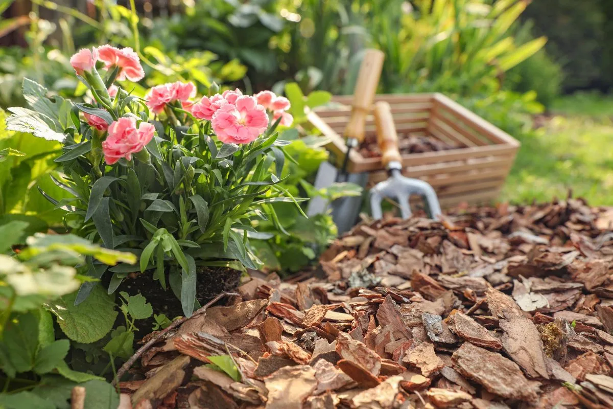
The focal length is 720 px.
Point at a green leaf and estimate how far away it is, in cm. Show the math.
Location: (79, 248)
Endpoints: (28, 237), (135, 260)
Apparent size = sqrt((135 - 28)^2 + (260 - 237)^2) = 109 px
Physical size: about 8.2 cm
Depth = focal length * physical size / apparent size = 720 * 8.2 / 109 = 54.2 cm
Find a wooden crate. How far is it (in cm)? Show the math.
Location: (435, 166)
Endpoints: (308, 113), (511, 166)
Apparent size = sqrt((511 - 308)^2 + (166 - 113)^2) = 210 px
Physical size: about 33.2 cm
Depth = focal length * physical size / apparent size = 720 * 33.2 / 210 = 113.8 cm
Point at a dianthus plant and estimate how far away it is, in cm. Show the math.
Location: (162, 171)
Endpoints: (24, 94), (282, 229)
Apparent size = sqrt((282 - 24)^2 + (229 - 94)^2) = 291 px
Physical size: about 27.8 cm
Depth = focal length * physical size / apparent size = 720 * 27.8 / 291 = 68.8 cm
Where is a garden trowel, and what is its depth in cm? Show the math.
Location: (352, 141)
Endpoints: (339, 233), (374, 51)
Apparent size = sqrt((374 - 339)^2 + (233 - 51)^2) = 185 px
Physical size: about 27.0 cm
Depth = focal length * physical size / apparent size = 720 * 27.0 / 185 = 105.1 cm
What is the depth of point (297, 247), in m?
0.889
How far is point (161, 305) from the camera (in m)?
0.709
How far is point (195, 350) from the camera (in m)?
0.654
